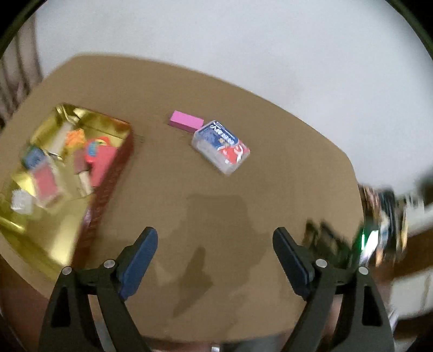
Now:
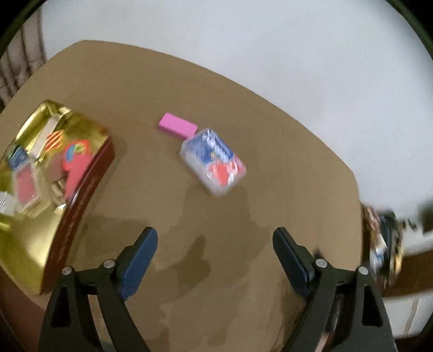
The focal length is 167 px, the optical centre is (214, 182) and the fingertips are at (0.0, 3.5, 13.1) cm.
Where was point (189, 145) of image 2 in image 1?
[200, 134]
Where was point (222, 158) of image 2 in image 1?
[229, 143]
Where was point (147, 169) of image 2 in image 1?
[164, 158]
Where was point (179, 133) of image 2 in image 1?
[188, 126]
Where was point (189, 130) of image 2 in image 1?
[196, 123]
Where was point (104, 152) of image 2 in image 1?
[127, 144]
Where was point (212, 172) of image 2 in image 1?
[223, 154]
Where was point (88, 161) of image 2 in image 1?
[112, 153]
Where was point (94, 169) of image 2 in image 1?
[118, 160]
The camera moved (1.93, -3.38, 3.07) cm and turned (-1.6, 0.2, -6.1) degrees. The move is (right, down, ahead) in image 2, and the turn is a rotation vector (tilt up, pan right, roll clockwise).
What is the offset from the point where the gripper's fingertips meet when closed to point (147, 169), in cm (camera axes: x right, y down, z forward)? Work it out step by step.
In image 1: (164, 158)
Lens distortion: small
With the camera's turn undone = (164, 158) rotated by (1.6, -0.2, 6.1) degrees = (166, 148)
Parallax in y = 148 - 169 = -21 px
Pixels from centre = 148 - 182 = -34 px
Depth = (focal length * move down - pixels from centre * move ahead) / parallax = (167 * (-3.38) - (-34) * 3.07) / (-21) = (-564.46 - (-104.38)) / (-21) = -460.08 / (-21) = 21.9 cm
Right of the camera: about -9.4 cm
Down from the camera: about -1.8 cm
Offset = (right, down, depth) - fingertips = (-9.4, -1.8, 21.9) - (0.0, 3.5, 13.1) = (-9.4, -5.3, 8.8) cm
Would closing now pinch that exact spot? no
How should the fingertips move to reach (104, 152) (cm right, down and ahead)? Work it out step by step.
In image 1: (127, 144)
Lens distortion: too large to triangulate
Depth: about 17.3 cm
Right of the camera: about -13.8 cm
Down from the camera: about -3.8 cm
Offset = (right, down, depth) - fingertips = (-13.8, -3.8, 17.3) - (0.0, 3.5, 13.1) = (-13.8, -7.3, 4.2) cm
Would closing now pinch that exact spot? no
